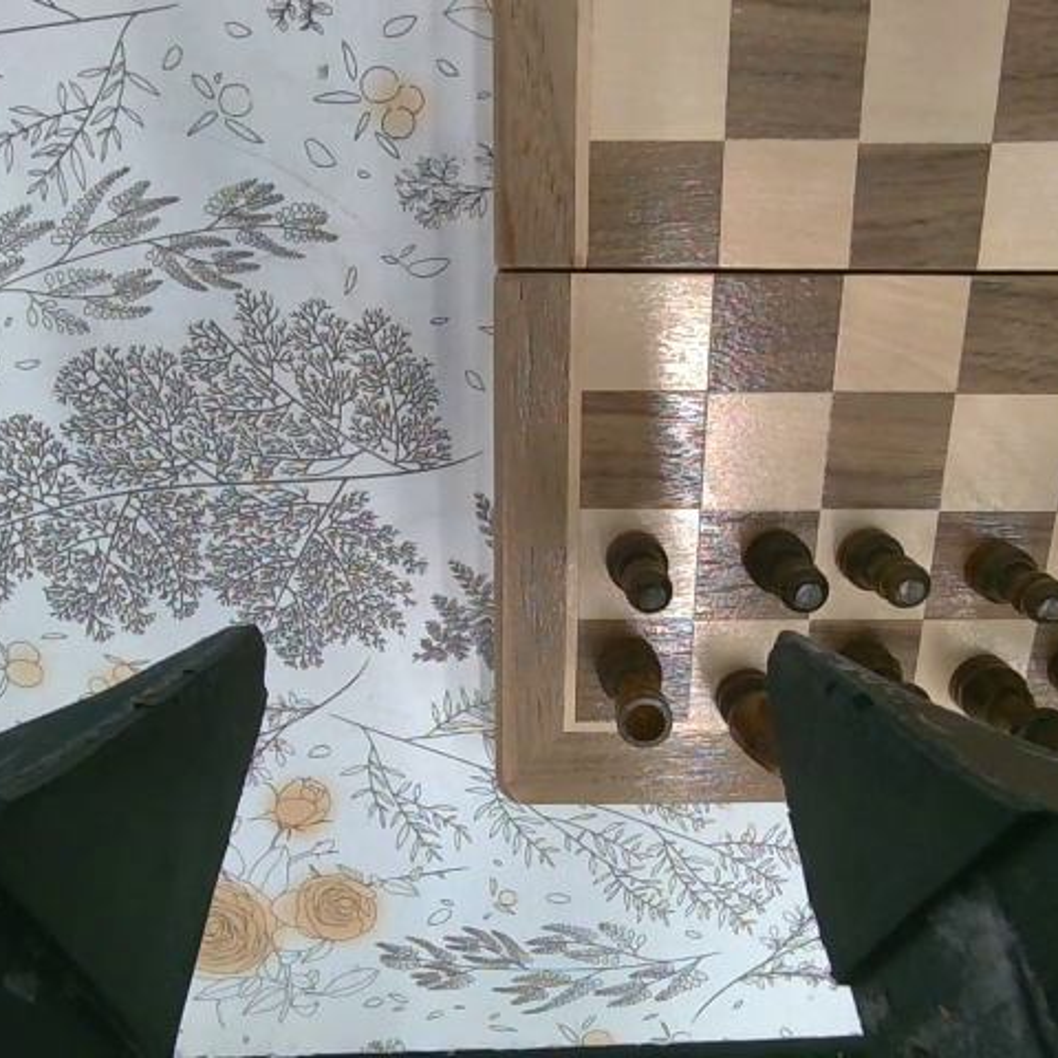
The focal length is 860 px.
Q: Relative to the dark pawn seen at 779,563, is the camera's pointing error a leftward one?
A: Yes.
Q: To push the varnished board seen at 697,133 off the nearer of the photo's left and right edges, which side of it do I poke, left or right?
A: Left.
